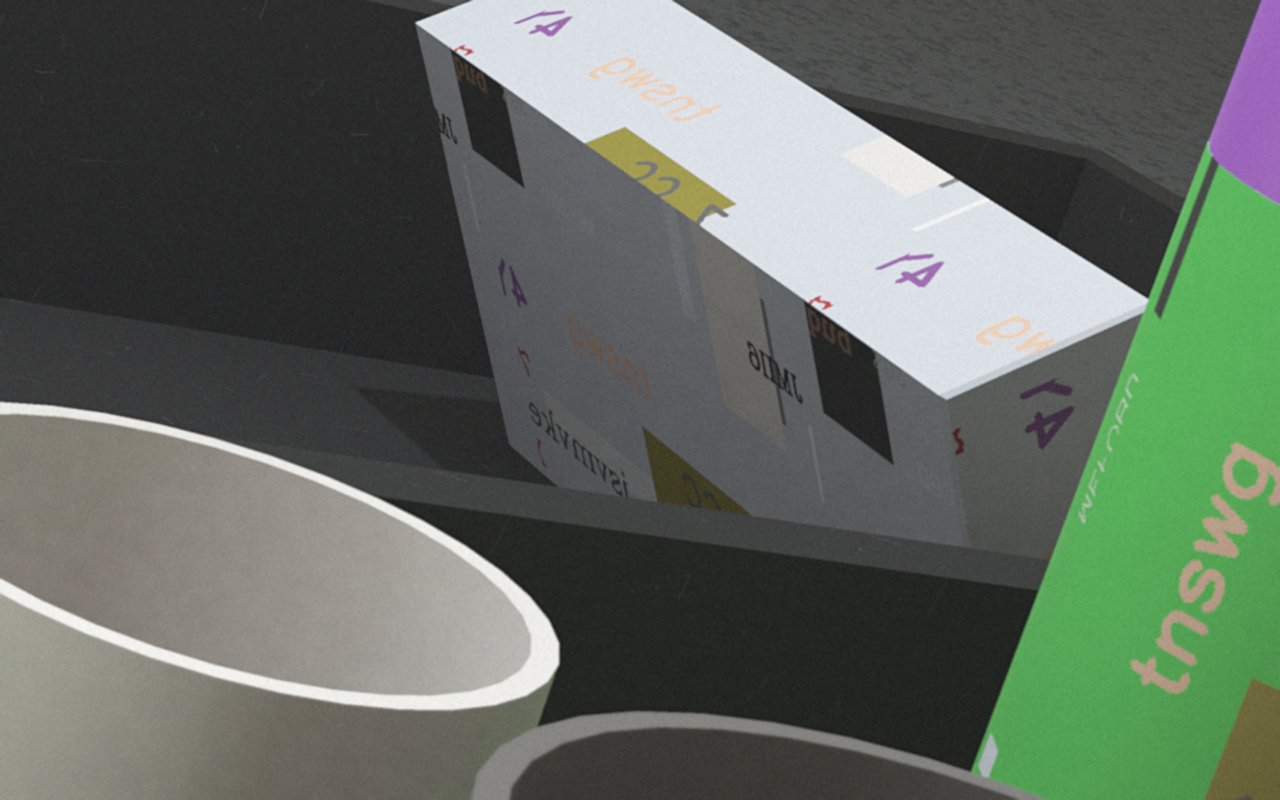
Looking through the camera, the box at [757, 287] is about 26 inches away.
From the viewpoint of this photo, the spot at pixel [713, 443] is 28 inches away.
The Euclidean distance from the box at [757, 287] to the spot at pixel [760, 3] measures 32 inches.
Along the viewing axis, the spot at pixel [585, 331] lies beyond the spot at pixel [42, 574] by 11 inches.
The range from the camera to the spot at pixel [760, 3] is 57 inches.
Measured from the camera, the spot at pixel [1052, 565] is 18 inches away.
